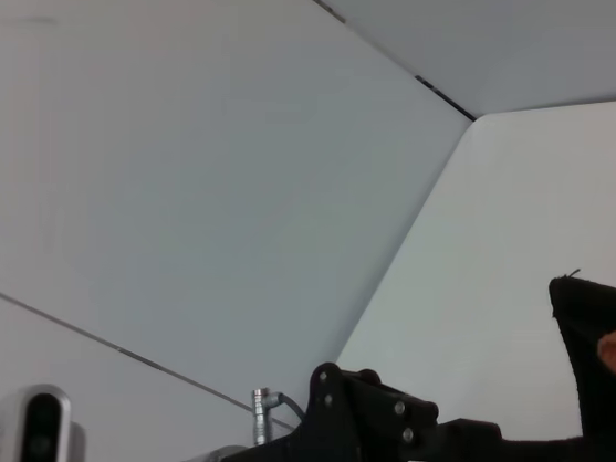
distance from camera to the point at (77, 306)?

25.3 inches

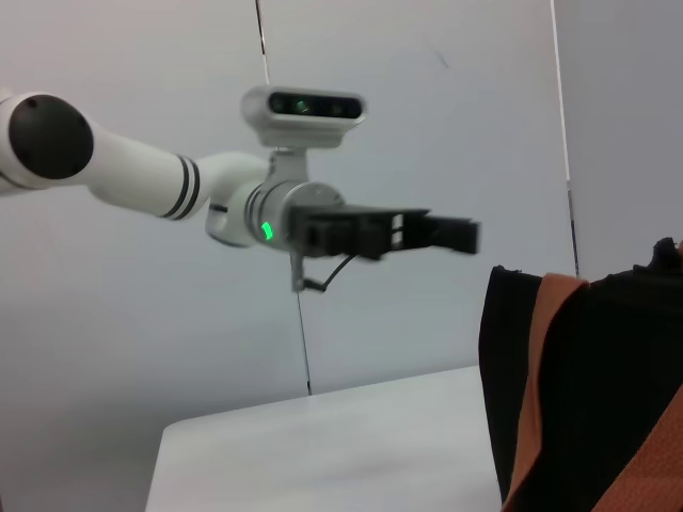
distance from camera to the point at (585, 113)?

34.4 inches

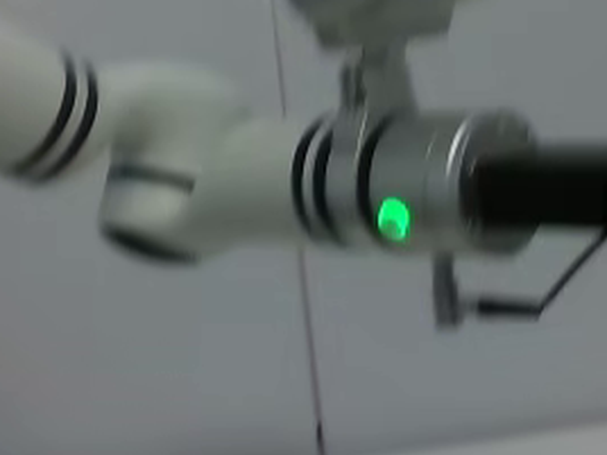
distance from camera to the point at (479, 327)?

35.4 inches

